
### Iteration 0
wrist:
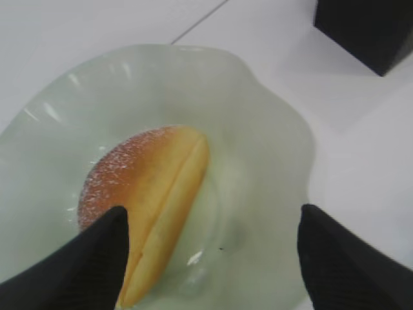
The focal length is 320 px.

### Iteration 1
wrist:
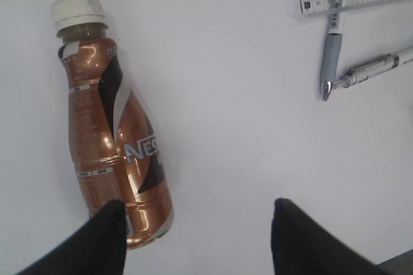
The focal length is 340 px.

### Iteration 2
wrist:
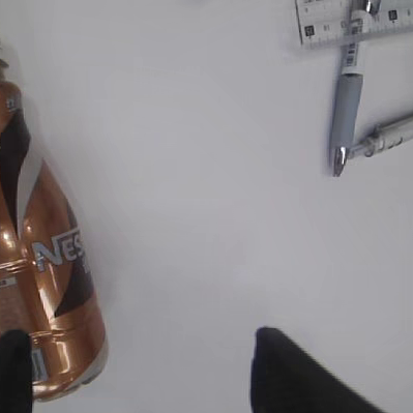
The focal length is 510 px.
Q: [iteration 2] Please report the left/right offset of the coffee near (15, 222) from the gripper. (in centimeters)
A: left 5.2
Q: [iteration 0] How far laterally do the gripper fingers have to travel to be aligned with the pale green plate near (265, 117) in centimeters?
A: right 3.9
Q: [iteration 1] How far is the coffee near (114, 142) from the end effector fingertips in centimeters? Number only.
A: 10.6
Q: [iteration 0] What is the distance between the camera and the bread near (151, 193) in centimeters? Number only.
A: 19.1
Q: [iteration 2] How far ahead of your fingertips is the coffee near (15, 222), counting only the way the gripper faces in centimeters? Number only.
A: 9.5
